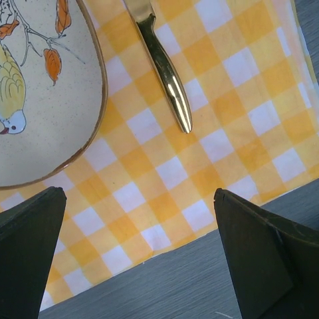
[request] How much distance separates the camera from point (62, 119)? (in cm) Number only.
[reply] 22.5
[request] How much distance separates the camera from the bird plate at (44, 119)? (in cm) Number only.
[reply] 22.4
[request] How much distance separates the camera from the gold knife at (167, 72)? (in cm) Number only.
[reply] 22.9
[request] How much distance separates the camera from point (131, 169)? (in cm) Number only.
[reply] 25.0
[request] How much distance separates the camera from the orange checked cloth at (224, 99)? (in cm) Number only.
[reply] 24.1
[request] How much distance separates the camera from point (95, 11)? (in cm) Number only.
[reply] 21.1
